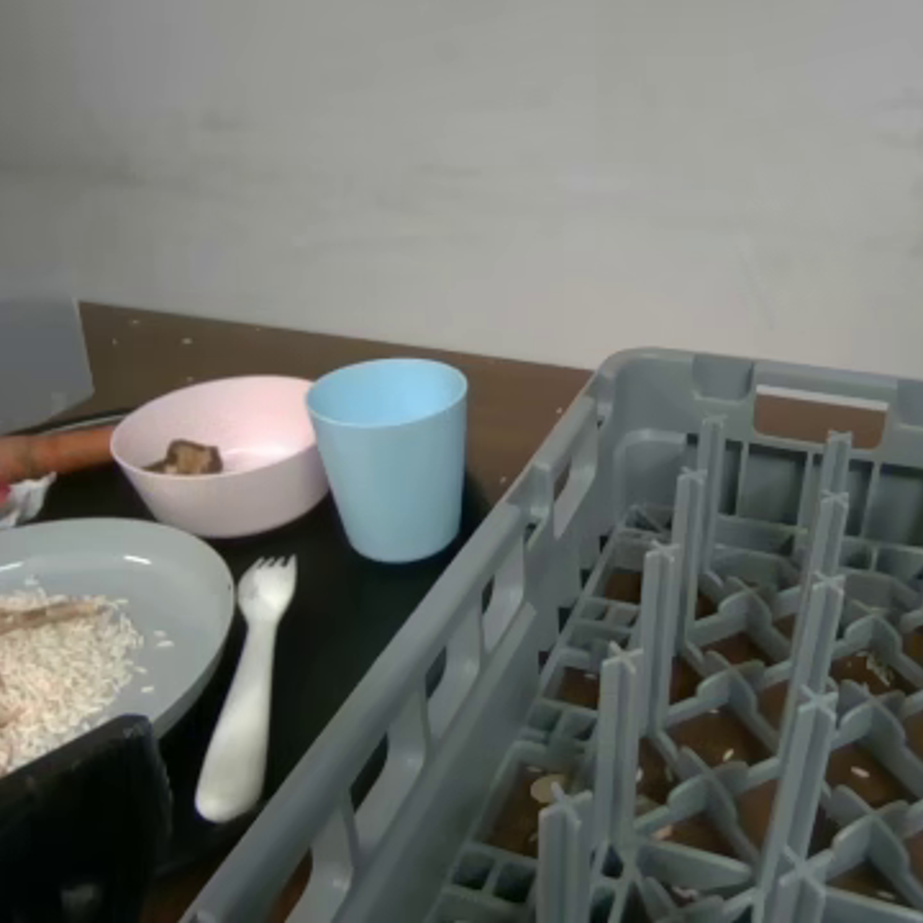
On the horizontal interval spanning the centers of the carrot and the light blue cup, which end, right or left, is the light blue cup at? right
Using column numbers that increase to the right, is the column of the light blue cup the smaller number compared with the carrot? no
